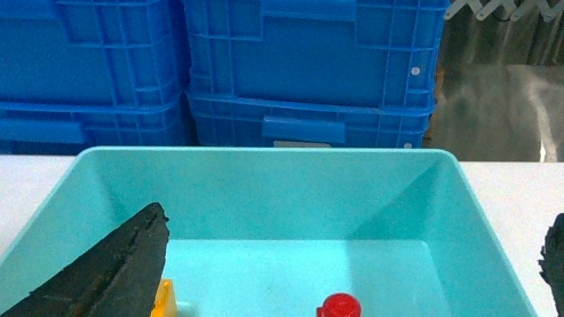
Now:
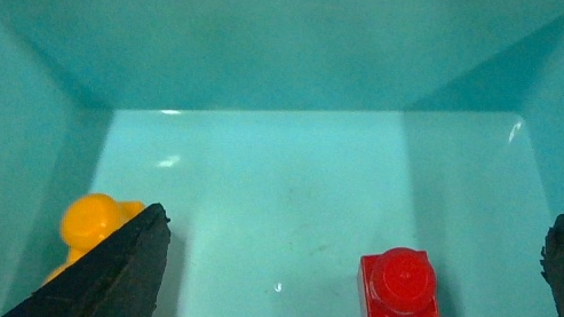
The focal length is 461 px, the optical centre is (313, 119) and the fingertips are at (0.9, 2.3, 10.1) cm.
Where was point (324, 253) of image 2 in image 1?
out of view
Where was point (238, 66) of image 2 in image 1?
[235, 203]
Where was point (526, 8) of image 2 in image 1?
[409, 164]
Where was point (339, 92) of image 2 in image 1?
[302, 223]
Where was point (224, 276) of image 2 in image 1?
out of view
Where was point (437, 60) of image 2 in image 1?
[363, 200]
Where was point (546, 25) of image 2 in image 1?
[421, 176]
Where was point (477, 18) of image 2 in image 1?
[382, 171]
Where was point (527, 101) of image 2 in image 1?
[425, 231]
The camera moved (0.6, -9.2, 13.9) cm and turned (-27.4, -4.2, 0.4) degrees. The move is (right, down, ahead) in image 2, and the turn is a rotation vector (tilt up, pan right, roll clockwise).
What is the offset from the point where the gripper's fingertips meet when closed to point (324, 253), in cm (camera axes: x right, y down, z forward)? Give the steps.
Same point in image 1: out of view, so can't triangulate
Depth by eye ≈ 24.6 cm
Right of the camera = (x − centre x) × depth ÷ focal length = (324 − 313) × 24.6 ÷ 461 = 0.6 cm
Down from the camera = (y − centre y) × depth ÷ focal length = (253 − 119) × 24.6 ÷ 461 = 7.2 cm
From the fingertips = (right, down, depth) − fingertips = (0.6, 7.2, 24.6) − (0.9, 2.3, 10.1) = (-0.3, 4.9, 14.5) cm
Is that point where the fingertips would close? no
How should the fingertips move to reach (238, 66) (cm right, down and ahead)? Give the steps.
Same point in image 1: (235, 203)
Lens distortion: small
With the camera's turn undone = (235, 203) rotated by (27.4, 4.2, -0.4) degrees = (268, -22)
Disparity in y = -22 − 66 = -88 px
Pixels from centre = -22 − 119 = -141 px
Depth = (focal length × move down − pixels from centre × move ahead) ÷ disparity = (461 × (-9.2) − (-141) × 13.9) ÷ (-88) = (-4241.2 − (-1959.9)) ÷ (-88) = -2281.3 ÷ (-88) = 25.9 cm
Right of the camera = (x − centre x) × depth ÷ focal length = (238 − 313) × 25.9 ÷ 461 = -4.2 cm
Down from the camera = (y − centre y) × depth ÷ focal length = (66 − 119) × 25.9 ÷ 461 = -3.0 cm
From the fingertips = (right, down, depth) − fingertips = (-4.2, -3.0, 25.9) − (0.9, 2.3, 10.1) = (-5.1, -5.3, 15.8) cm
Is that point where the fingertips would close? no
